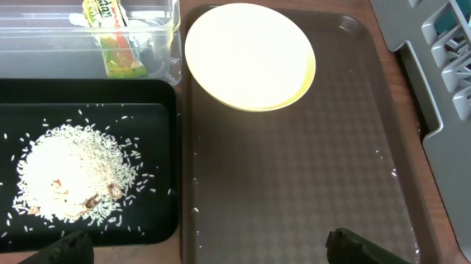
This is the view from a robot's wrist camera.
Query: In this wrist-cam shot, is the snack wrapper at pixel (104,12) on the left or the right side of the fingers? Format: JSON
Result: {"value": "left"}
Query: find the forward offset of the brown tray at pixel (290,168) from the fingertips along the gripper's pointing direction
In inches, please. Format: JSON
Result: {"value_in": 8.9}
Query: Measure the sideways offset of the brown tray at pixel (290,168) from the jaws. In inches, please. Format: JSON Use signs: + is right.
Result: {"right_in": 4.1}
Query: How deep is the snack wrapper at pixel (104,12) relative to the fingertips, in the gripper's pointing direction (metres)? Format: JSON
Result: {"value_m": 0.288}
